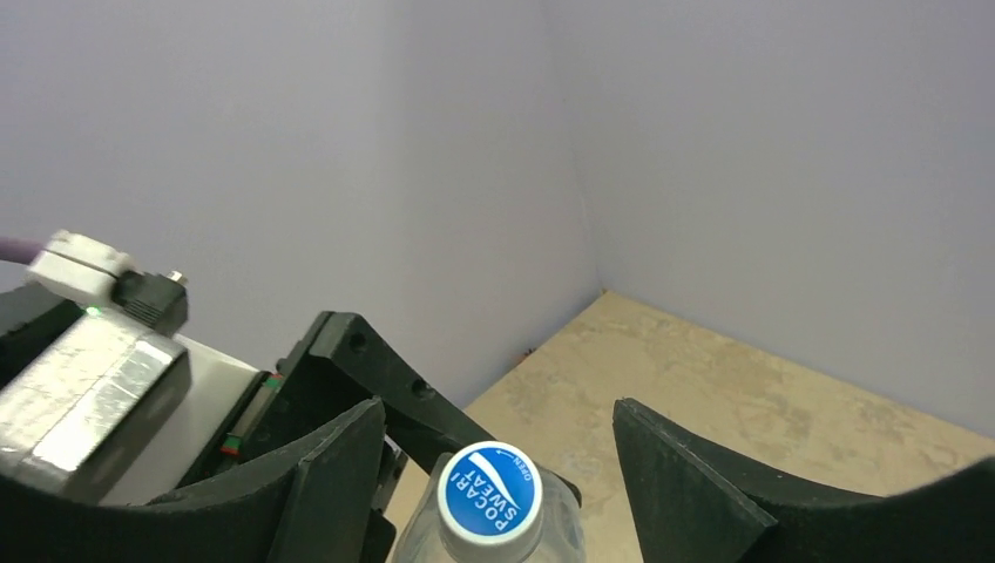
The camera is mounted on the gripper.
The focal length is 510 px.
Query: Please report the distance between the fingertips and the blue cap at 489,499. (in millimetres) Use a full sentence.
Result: The blue cap at 489,499 lies roughly 23 mm from the fingertips.
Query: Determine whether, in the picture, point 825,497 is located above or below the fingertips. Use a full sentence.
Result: In the picture, point 825,497 is below the fingertips.
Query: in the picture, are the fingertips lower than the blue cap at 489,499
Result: No.
